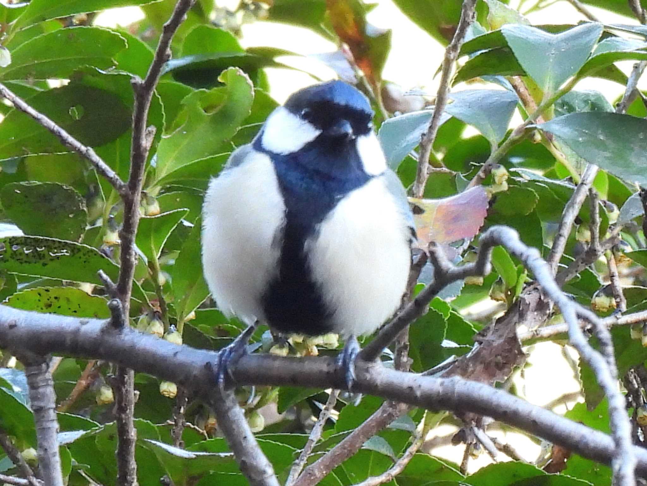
Determine the physical width of the bird. Give it in mm. -> About 68 mm
Depth reading at the bird in mm? -> About 388 mm
Using depth, how far is the bird at (x=310, y=225) from the green leaf at (x=206, y=122) in mm? -> About 52 mm
